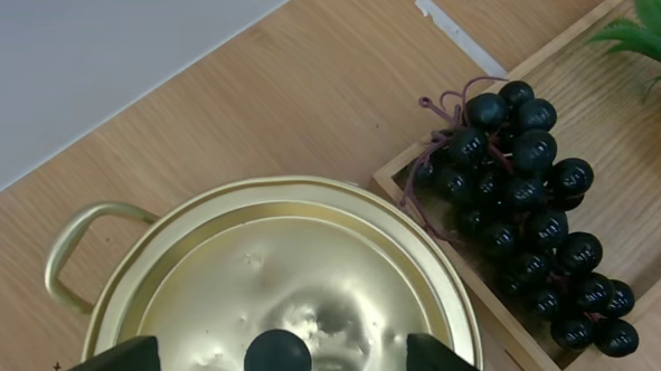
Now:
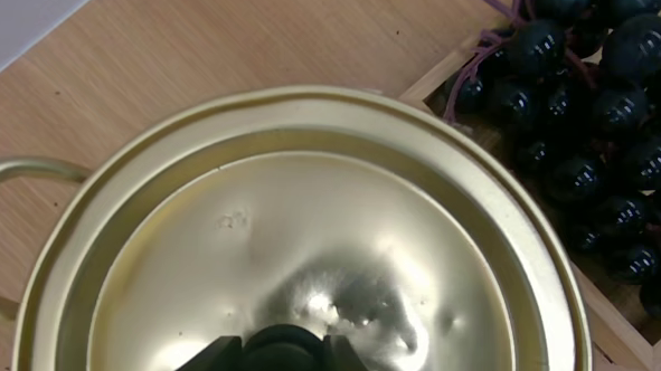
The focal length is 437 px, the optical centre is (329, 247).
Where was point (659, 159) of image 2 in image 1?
[552, 227]
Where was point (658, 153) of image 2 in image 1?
[551, 223]
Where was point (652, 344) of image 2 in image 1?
[562, 369]
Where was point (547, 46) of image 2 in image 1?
[475, 145]
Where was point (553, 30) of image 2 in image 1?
[478, 135]
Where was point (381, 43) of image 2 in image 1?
[365, 133]
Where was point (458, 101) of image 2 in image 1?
[415, 181]
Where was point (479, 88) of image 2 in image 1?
[431, 171]
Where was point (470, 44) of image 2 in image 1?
[426, 139]
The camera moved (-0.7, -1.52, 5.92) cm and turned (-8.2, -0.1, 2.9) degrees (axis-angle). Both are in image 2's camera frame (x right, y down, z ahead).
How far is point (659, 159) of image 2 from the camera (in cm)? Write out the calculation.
In image 1: (552, 227)
Lens distortion: small
Corrected for the turn = (552, 227) rotated by (8.2, 0.1, -2.9) degrees = (554, 152)
Parallax in x = 554 - 659 = -105 px
Pixels from centre = 554 - 329 = 225 px
Depth = (focal length * move right - pixels from centre * move ahead) / parallax = (437 * (-0.7) - 225 * 5.92) / (-105) = (-305.9 - 1332) / (-105) = -1637.9 / (-105) = 15.6 cm
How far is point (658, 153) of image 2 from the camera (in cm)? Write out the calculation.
In image 1: (551, 223)
Lens distortion: small
Corrected for the turn = (551, 223) rotated by (8.2, 0.1, -2.9) degrees = (553, 148)
Parallax in x = 553 - 658 = -105 px
Pixels from centre = 553 - 329 = 224 px
Depth = (focal length * move right - pixels from centre * move ahead) / parallax = (437 * (-0.7) - 224 * 5.92) / (-105) = (-305.9 - 1326.08) / (-105) = -1631.98 / (-105) = 15.5 cm
